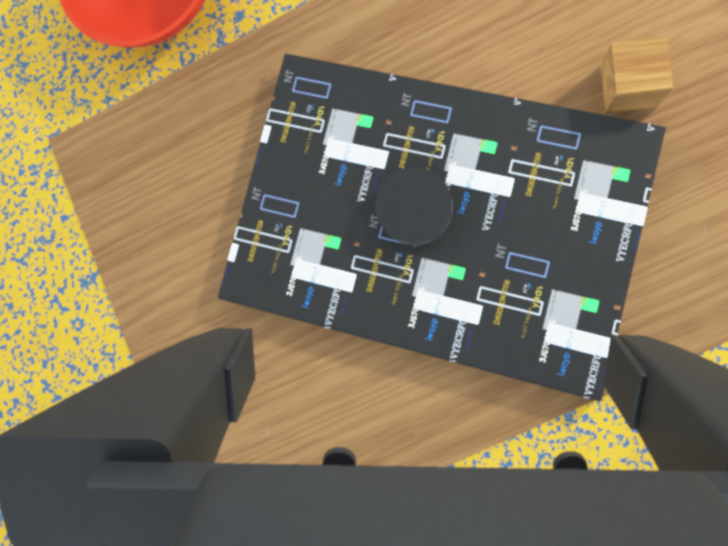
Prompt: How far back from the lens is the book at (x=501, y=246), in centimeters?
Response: 31.4 cm

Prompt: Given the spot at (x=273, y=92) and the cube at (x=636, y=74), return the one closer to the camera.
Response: the cube at (x=636, y=74)

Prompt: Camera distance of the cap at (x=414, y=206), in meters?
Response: 0.313 m

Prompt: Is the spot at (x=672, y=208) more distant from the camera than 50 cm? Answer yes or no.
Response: no

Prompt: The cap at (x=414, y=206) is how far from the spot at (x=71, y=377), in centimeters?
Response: 23.0 cm

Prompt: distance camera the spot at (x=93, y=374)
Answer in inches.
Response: 14.4 in

